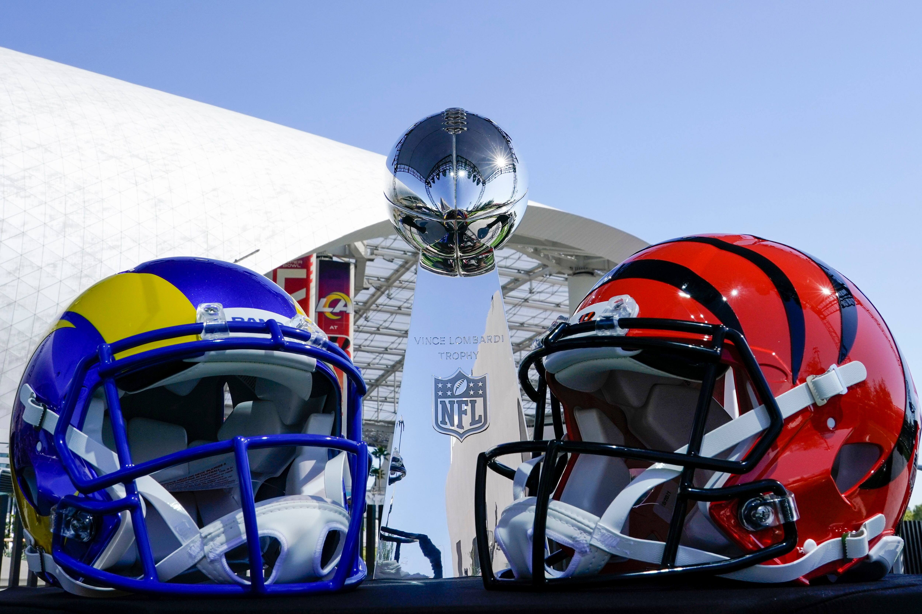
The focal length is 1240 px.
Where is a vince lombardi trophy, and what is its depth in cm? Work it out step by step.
Pixel: (453, 341)
Edge pixels: (438, 577), (464, 112)
Apparent span = √((464 − 438)² + (577 − 112)²) = 466 px
Physical span ≈ 49.2 cm
Depth = focal length × physical span / apparent span = 1240 × 49.2 / 466 = 130.9 cm
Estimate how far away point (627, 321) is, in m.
0.971
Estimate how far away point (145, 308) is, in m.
1.054
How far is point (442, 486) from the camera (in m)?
1.288
